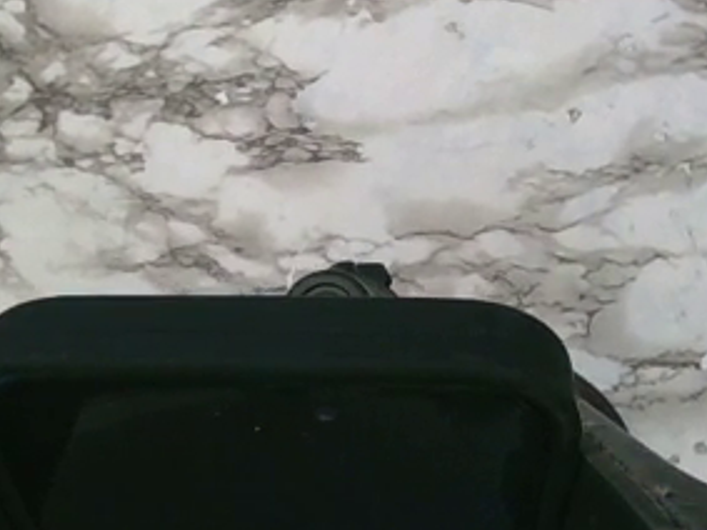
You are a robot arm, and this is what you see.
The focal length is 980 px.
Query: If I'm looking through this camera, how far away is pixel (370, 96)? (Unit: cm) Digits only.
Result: 50.7
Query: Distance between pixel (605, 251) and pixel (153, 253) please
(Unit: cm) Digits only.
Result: 22.6
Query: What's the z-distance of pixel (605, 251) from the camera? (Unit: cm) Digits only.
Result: 44.8
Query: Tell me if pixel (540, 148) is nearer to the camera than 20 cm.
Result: no
